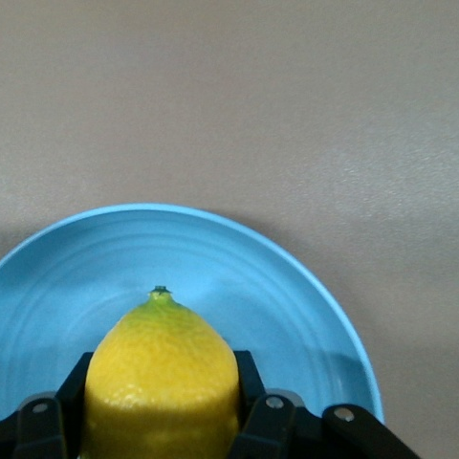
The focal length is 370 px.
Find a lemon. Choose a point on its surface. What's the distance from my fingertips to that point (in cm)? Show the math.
Where the fingertips would meet: pixel (167, 365), depth ≈ 16.4 cm
Lemon: pixel (163, 378), depth ≈ 10.7 cm
Ahead = object depth - fingertip depth = 10.7 - 16.4 = -5.7 cm
Right of the fingertips ≈ 0.3 cm
Down from the fingertips ≈ -1.7 cm
Total distance = √(ahead² + right² + down²) = √((-5.7)² + 0.3² + (-1.7)²) = 6.0 cm
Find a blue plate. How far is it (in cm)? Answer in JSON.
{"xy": [48, 303], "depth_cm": 17.2}
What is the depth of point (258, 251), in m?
0.154
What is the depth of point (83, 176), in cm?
18.4
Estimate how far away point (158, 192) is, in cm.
17.9
